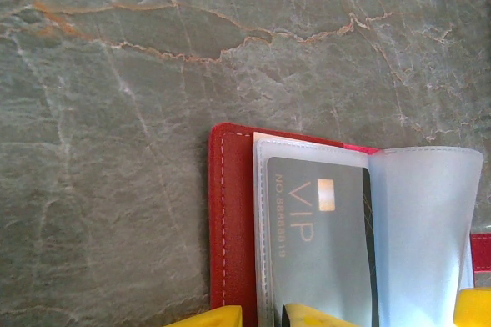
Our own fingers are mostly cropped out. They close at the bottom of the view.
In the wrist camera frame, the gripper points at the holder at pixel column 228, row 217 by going up.
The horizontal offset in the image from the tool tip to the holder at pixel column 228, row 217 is 9 millimeters to the left.
